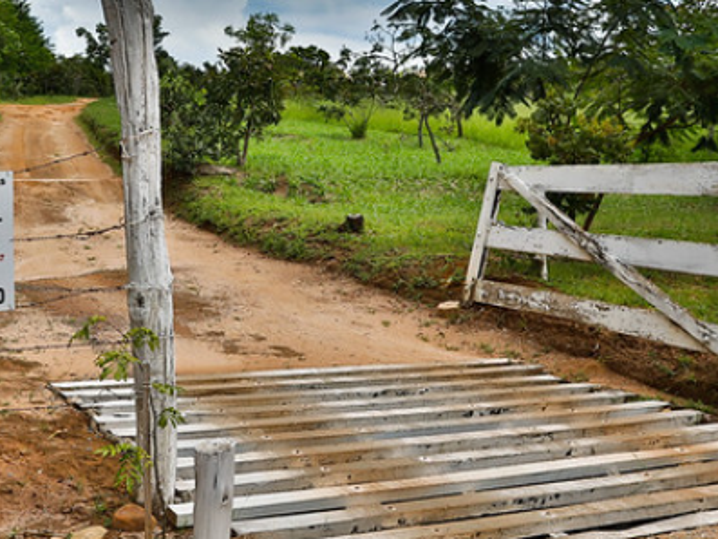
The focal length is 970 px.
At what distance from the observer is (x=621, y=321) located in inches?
296

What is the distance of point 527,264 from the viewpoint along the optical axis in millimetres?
11169

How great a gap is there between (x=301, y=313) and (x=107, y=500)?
18.5 ft

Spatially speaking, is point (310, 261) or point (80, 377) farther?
point (310, 261)

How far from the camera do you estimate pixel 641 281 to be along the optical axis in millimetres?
7272

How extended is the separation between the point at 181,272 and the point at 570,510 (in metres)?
8.03

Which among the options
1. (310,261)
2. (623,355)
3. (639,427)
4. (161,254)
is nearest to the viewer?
(161,254)

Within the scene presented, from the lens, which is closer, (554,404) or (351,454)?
(351,454)

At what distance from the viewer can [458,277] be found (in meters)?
10.3

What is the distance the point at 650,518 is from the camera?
15.3ft

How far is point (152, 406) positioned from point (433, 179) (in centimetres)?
1715

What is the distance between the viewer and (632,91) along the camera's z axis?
12.8m

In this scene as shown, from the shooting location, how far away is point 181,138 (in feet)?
62.3

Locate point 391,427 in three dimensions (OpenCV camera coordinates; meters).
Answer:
(0.18, 0.90, 5.53)

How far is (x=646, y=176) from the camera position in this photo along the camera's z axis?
749cm

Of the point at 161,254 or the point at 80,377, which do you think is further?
the point at 80,377

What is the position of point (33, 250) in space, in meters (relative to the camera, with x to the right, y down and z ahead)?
(-4.50, -0.26, 13.04)

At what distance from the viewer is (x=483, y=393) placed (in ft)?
21.3

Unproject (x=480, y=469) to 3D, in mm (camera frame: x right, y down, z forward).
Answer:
(616, 1028, 5057)

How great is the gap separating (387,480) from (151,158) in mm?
1937

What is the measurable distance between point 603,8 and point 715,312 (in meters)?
3.27

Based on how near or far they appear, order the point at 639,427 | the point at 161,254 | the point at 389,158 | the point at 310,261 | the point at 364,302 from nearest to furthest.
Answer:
the point at 161,254 < the point at 639,427 < the point at 364,302 < the point at 310,261 < the point at 389,158

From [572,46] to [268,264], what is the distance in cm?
465
